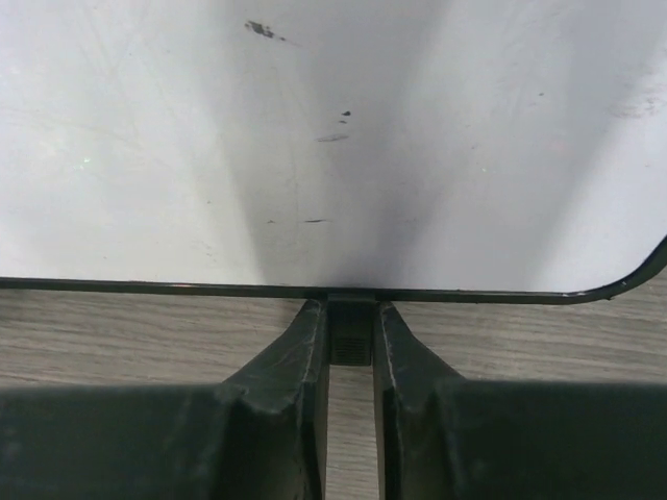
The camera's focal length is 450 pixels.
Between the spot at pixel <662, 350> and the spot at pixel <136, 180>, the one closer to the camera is the spot at pixel <136, 180>.
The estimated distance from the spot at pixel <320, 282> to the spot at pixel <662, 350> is twelve centimetres.
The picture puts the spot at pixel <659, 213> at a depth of ten centimetres.
